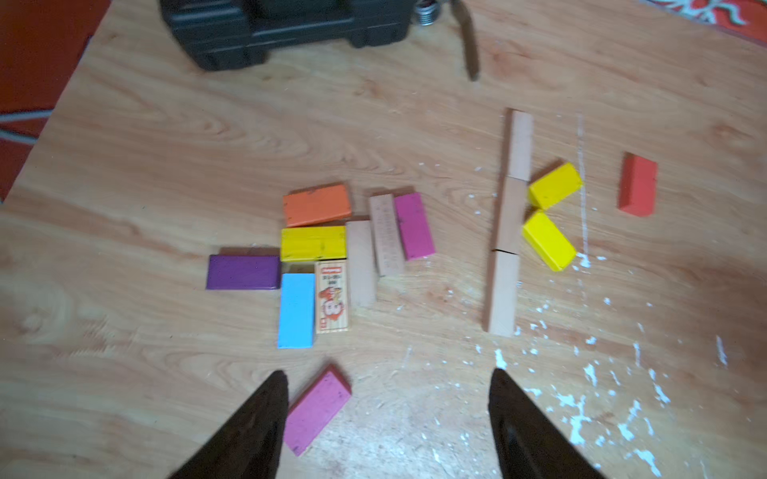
offset fingertips→the red block seen at (640, 170), gripper frame, all three axes
No need to be exact.
=> 290mm to the right, then 7mm up, then 242mm forward.
Quick one: lateral offset from the jaws to the orange block seen at (320, 205)? No need to be exact.
=> 65mm to the left.
What is the remaining forward travel for the fingers to reach the large black case seen at (227, 32)? No need to be exact.
=> 222mm.
What is the two-direction offset between the gripper axis and the large black case seen at (227, 32)? No need to be exact.
=> 141mm to the left, then 128mm up.
The magenta block seen at (411, 213) right of the gripper?
=> Yes.
How far ahead of your fingertips is the orange block seen at (320, 205), counting only the way the gripper faces? No need to be exact.
=> 179mm.
